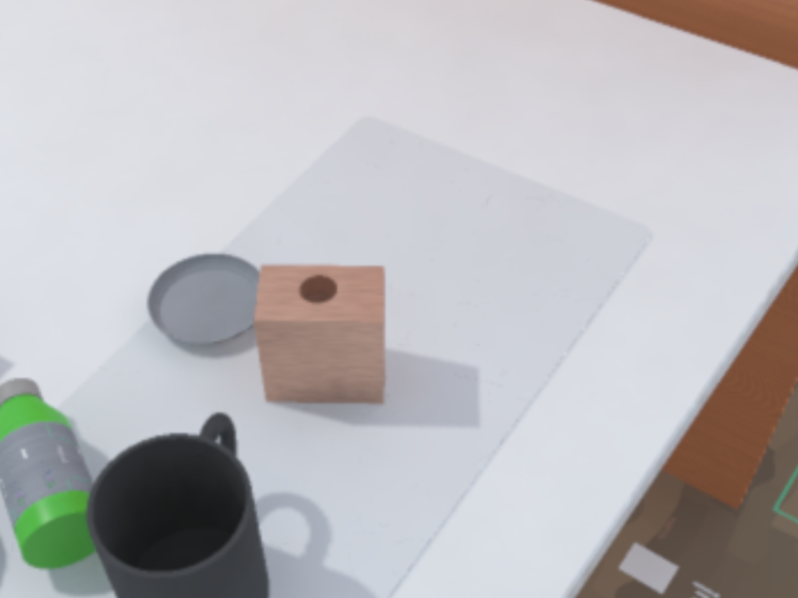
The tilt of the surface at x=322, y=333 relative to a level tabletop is 89 degrees.
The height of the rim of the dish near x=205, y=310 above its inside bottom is 9 millimetres.
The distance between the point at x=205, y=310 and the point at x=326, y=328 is 134 millimetres.
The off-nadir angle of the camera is 42 degrees.
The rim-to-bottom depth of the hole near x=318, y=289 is 15 millimetres.
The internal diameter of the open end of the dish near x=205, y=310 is 79 millimetres.
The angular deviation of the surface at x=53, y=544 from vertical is 0 degrees.
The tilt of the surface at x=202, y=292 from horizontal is 0 degrees.
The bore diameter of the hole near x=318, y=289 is 22 millimetres.
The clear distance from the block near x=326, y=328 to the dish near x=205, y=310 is 15 millimetres.
